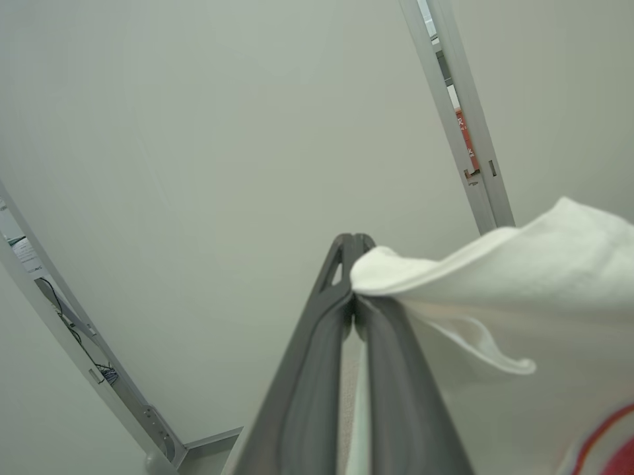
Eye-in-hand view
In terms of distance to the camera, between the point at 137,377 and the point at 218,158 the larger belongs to the point at 137,377.
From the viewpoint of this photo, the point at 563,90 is 56.9 centimeters away.
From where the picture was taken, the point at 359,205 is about 68.9 centimeters away.
